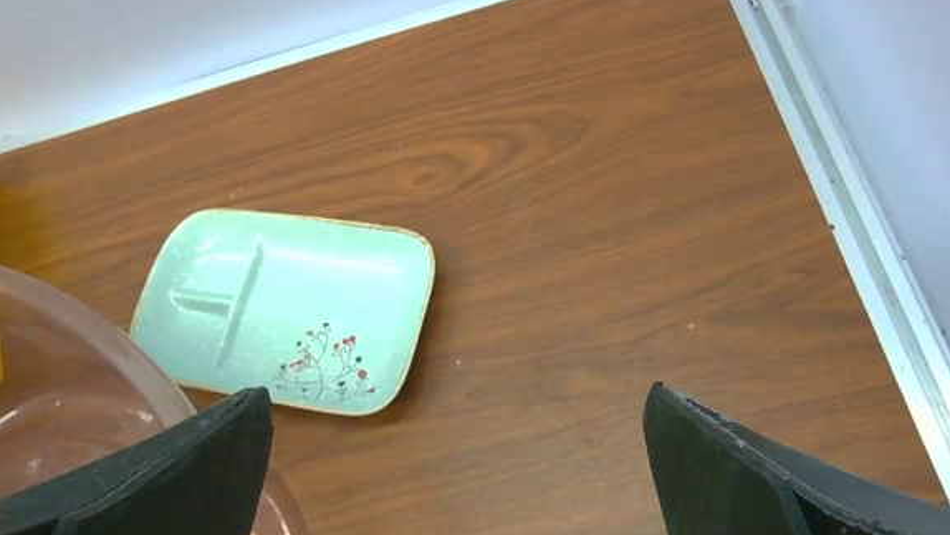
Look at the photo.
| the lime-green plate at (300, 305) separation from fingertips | 33.6 cm. |
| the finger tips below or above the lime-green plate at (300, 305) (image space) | Below. |
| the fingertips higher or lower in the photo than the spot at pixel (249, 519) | Higher. |
